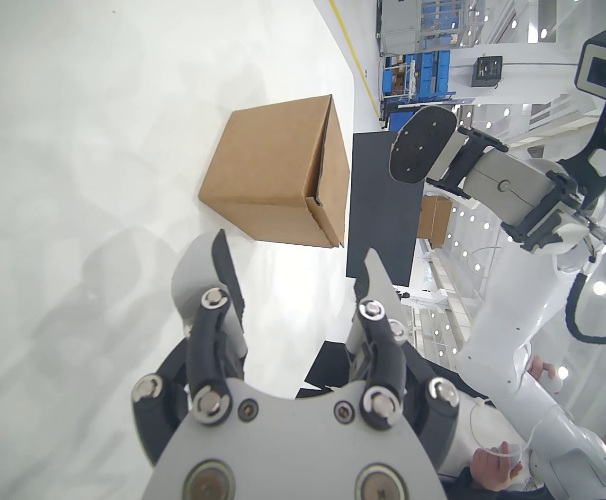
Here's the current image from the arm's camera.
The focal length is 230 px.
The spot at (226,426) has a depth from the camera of 6 centimeters.
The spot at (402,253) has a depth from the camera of 112 centimeters.
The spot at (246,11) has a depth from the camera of 18 centimeters.
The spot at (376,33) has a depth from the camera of 438 centimeters.
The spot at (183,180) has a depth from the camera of 15 centimeters.
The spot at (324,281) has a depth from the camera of 48 centimeters.
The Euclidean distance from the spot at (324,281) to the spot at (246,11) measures 41 centimeters.
